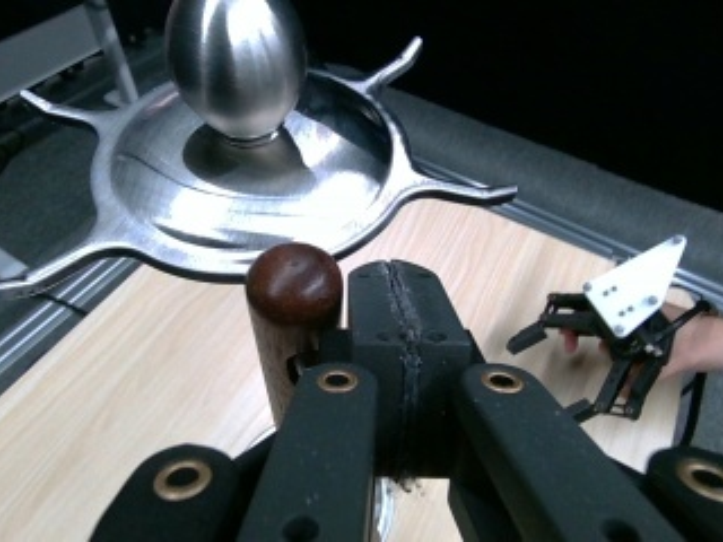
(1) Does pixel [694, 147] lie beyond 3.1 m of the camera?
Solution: Nope.
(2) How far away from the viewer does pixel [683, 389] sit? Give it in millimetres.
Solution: 535 mm.
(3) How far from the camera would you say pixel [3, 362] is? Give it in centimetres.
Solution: 121.8 cm.
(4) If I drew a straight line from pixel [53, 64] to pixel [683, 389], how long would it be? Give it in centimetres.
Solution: 188.7 cm.
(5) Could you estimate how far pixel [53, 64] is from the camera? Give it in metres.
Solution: 1.566 m.
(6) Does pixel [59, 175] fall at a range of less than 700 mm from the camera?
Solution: Nope.
